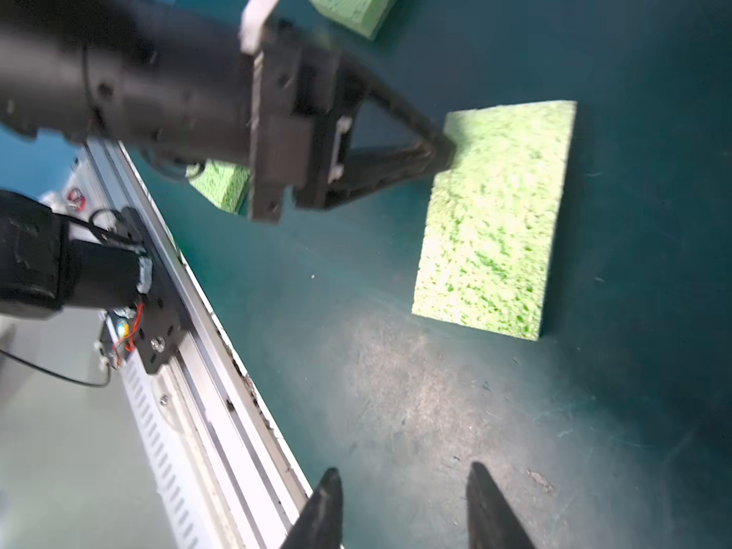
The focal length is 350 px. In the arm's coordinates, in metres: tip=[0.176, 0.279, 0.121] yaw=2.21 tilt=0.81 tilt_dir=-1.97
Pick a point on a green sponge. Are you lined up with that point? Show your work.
Green sponge: at (496, 197)
Going straight down, the gripper lands at: (490, 423)
Offset right in the image: about 0.016 m
Offset up in the image: about 0.112 m
Image right, in the arm's axes = (cos(yaw), sin(yaw)) = (cos(2.21), sin(2.21)) = (-0.597, 0.803)
Image up, in the arm's axes = (-sin(yaw), cos(yaw)) = (-0.803, -0.597)
Move = offset right * image right + offset up * image up = 0.016 * (-0.597, 0.803) + 0.112 * (-0.803, -0.597) = (-0.099, -0.054) m
Goal = tip + move = (0.176, 0.279) + (-0.099, -0.054) = (0.077, 0.225) m
Length of the move = sqrt((-0.099)^2 + (-0.054)^2) = 0.113 m
Lined up (within 0.02 m)? 0.113 >= 0.02, so no
